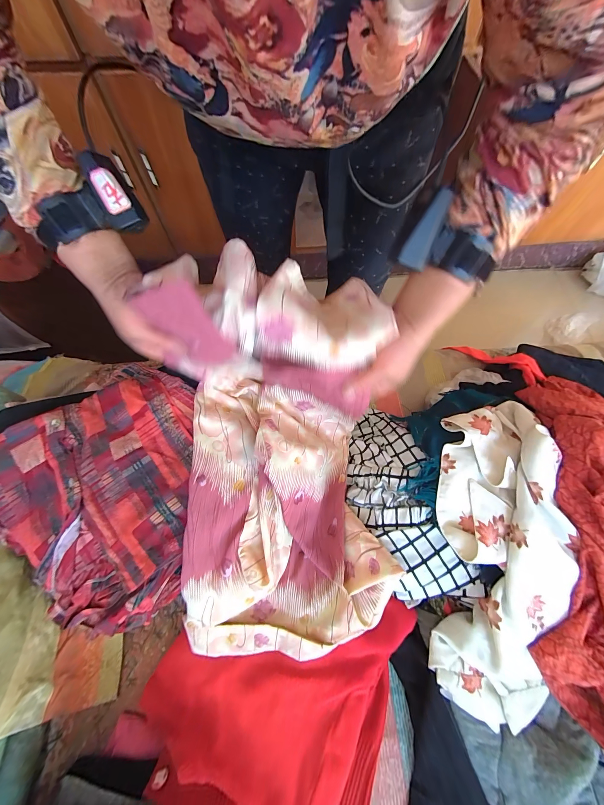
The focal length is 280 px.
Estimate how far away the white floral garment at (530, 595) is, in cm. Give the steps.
Edges: (512, 400), (497, 732)
Actual size ≈ 41.2 cm
Size in pixels = √((512 - 497)² + (732 - 400)²) = 332 px
Depth = focal length × actual size / size in pixels = 280 × 41.2 / 332 = 34.7 cm
